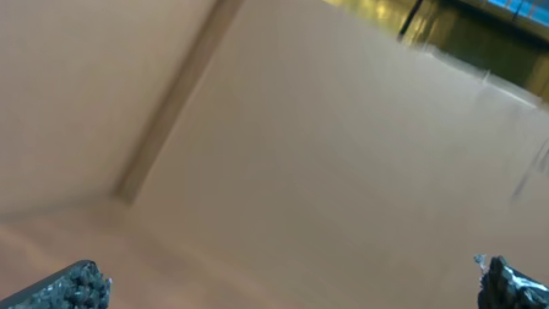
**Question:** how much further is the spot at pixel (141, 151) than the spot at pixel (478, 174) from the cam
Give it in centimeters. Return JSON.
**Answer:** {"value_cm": 17.3}

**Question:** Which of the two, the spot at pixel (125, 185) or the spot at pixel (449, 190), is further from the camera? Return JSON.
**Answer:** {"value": "spot at pixel (125, 185)"}

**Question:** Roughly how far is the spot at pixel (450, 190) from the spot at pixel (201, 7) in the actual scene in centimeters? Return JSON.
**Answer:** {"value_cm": 81.3}

